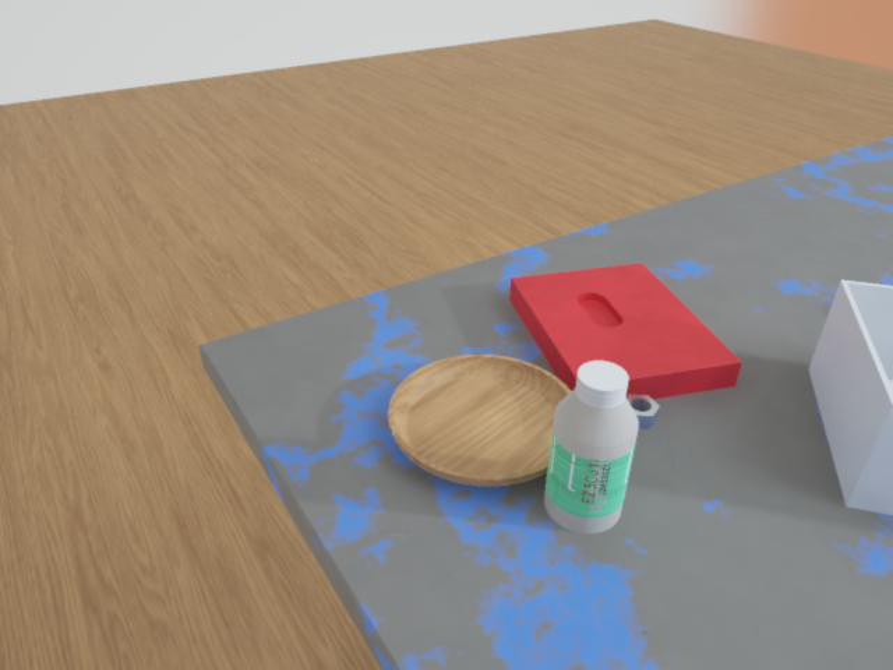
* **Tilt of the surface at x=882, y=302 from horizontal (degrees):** 90
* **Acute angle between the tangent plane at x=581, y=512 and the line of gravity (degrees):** 1
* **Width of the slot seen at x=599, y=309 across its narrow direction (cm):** 2.9
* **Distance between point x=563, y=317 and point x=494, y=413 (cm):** 13.0
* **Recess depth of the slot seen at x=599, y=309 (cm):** 0.8
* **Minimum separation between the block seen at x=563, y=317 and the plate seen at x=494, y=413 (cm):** 0.7
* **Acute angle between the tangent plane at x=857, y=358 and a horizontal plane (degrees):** 90
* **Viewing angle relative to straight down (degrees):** 56
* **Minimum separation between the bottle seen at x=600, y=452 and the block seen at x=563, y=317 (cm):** 7.3
